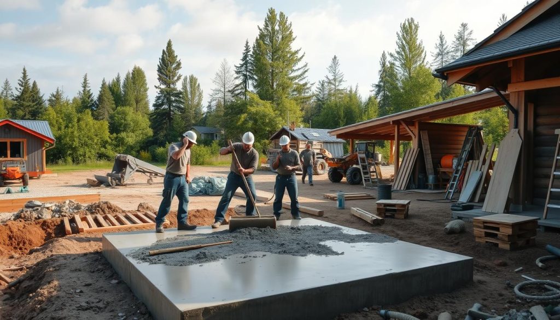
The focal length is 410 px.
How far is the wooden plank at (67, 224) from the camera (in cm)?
766.8
